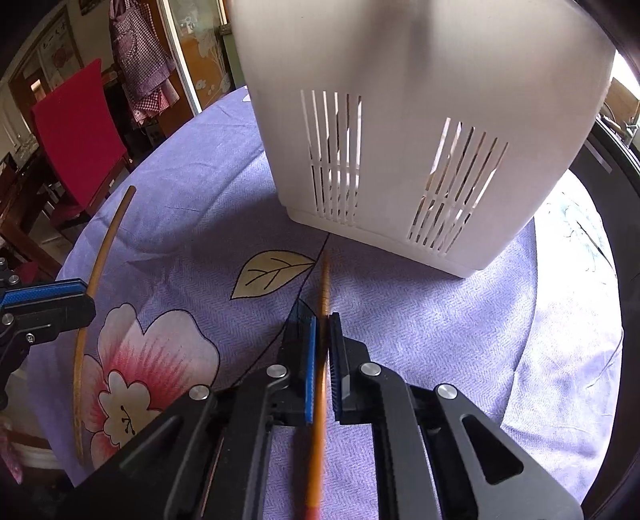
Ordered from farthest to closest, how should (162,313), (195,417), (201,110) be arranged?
(201,110)
(162,313)
(195,417)

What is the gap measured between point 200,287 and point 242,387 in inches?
3.76

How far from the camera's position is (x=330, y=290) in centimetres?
13.8

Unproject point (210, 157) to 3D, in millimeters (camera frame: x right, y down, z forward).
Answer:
(-110, -109, 218)

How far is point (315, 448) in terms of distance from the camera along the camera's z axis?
0.094 metres

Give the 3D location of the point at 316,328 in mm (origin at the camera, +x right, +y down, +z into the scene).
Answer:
(-1, 30, 113)

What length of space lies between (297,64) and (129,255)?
0.634 feet

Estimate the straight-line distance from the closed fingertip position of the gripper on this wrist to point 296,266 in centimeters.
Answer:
4.2

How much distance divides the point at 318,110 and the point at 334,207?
2.26 inches

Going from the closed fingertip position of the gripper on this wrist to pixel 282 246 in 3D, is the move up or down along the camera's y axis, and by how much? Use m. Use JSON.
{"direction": "up", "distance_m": 0.048}

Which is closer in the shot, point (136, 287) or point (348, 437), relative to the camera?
point (348, 437)

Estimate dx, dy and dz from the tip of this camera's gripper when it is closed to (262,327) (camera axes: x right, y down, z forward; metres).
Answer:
(-0.032, -0.002, 0.001)

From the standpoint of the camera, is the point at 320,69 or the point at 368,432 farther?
the point at 368,432

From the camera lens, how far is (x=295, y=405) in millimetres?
68

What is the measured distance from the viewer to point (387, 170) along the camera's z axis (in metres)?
0.093

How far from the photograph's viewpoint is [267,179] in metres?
0.188

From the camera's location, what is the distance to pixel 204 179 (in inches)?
7.86

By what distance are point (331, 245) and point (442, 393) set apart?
0.109 m

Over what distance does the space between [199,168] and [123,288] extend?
0.134 meters

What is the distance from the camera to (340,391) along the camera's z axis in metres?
0.072

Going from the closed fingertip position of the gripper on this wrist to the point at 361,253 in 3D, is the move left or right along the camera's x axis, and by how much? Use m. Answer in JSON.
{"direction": "right", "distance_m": 0.025}

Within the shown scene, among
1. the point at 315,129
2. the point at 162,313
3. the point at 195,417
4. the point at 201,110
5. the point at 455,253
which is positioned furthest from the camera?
the point at 201,110

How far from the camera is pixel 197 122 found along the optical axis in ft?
0.895

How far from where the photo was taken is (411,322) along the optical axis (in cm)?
12.4

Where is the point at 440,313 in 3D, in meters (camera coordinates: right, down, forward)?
(0.069, 0.028, 0.126)

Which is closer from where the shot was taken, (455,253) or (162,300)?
(455,253)

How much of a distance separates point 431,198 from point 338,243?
0.230ft
